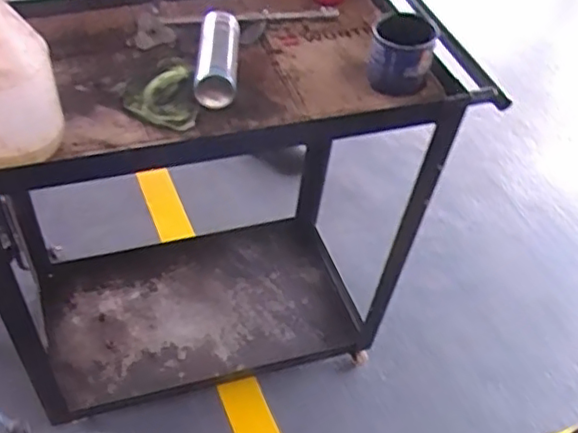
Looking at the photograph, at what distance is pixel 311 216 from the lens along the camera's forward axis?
5.887 ft

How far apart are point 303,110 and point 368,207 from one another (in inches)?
36.63

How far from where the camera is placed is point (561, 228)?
2.055 meters

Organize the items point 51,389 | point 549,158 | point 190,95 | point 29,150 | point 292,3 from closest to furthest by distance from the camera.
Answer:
1. point 29,150
2. point 190,95
3. point 292,3
4. point 51,389
5. point 549,158

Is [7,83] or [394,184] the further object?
[394,184]

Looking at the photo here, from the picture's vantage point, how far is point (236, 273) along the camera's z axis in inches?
67.92

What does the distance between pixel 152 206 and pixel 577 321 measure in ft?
4.071

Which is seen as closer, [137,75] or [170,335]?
[137,75]

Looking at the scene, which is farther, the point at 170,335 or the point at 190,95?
the point at 170,335

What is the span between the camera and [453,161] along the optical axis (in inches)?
86.06

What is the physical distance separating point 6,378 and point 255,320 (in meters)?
0.691

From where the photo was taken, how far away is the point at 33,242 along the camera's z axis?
65.24 inches

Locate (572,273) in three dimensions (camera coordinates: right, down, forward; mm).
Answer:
(841, 175, 1946)

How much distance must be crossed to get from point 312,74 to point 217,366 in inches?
30.82

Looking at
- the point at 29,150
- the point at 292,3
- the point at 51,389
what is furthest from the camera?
the point at 51,389

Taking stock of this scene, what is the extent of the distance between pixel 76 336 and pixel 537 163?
1.620 meters

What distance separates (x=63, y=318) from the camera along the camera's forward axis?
1.584m

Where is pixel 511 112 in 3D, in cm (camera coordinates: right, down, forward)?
(79.3, -36.9, 236.5)

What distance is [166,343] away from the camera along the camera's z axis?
1.535 meters

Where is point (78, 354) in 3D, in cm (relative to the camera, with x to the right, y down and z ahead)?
(-53.7, 35.2, 152.6)

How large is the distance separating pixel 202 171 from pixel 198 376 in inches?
30.20

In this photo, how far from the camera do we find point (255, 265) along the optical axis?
1737 mm

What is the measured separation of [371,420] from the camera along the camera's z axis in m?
1.578
